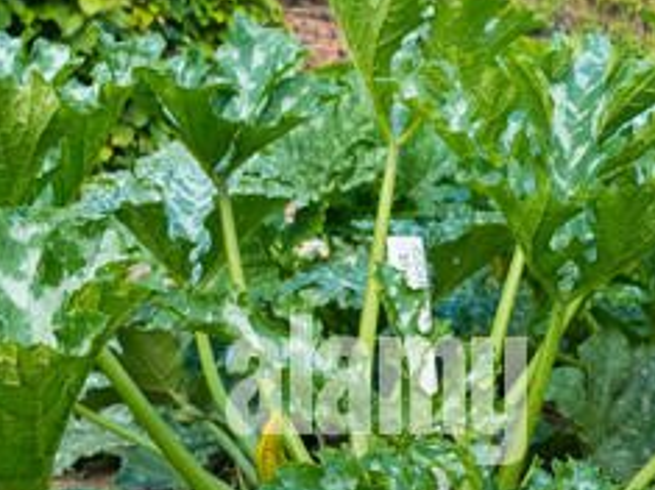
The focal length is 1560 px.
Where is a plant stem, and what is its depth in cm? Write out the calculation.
Location: (374, 282)
Edges: (358, 455), (391, 143)
Span in the image = √((391 - 358)² + (455 - 143)²) = 314 px
True span ≈ 29.9 cm
Depth = focal length · true span / span in the image = 1560 · 29.9 / 314 = 148.5 cm
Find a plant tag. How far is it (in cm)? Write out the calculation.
Location: (419, 282)
Edges: (405, 235), (433, 393)
Span in the image = √((433 - 405)² + (393 - 235)²) = 160 px
True span ≈ 15.3 cm
Depth = focal length · true span / span in the image = 1560 · 15.3 / 160 = 149.2 cm
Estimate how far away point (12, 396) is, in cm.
114.3
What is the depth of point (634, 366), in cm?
167.2
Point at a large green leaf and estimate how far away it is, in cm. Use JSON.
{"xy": [592, 151], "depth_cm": 137.2}
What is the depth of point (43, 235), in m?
1.217
